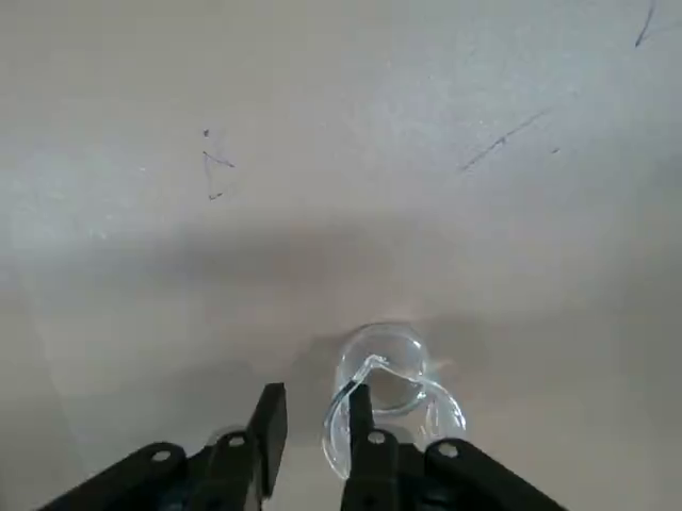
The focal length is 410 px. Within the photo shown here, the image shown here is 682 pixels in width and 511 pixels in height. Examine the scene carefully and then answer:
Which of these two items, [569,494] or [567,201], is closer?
[567,201]

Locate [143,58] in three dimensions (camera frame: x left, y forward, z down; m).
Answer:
(0.088, 0.181, -0.088)

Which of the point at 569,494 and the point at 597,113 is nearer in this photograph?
the point at 597,113

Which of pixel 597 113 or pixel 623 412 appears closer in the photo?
pixel 597 113

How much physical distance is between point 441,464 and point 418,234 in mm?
110

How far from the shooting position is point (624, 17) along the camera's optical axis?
171 millimetres

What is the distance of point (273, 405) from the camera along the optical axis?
13.1 cm

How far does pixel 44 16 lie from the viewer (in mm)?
180

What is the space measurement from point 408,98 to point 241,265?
0.353ft

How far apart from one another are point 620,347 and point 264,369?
17.2 centimetres

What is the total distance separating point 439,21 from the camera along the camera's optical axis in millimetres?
174

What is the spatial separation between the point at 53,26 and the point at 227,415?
19.7 cm

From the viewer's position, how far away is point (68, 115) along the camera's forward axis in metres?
0.19

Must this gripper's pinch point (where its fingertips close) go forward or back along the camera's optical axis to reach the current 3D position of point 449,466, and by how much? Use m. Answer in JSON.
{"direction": "back", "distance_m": 0.059}

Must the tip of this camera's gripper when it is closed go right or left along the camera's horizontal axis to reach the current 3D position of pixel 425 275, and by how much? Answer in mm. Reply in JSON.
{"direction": "right", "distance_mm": 47}

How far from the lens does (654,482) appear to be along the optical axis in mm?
206

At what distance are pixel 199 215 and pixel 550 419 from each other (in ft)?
0.65

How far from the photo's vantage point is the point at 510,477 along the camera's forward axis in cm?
9.2

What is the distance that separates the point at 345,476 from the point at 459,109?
0.19 m

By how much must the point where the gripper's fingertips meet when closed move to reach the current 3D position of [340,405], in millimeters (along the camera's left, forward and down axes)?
(-8, 44, 17)

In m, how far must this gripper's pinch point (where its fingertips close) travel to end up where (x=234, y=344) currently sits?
0.07

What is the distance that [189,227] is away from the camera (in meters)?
0.19

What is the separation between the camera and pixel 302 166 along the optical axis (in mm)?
187

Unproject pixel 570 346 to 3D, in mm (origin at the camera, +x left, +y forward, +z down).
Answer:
(-109, 196, 43)

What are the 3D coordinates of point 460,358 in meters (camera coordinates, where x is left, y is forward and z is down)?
(-0.057, 0.199, 0.049)
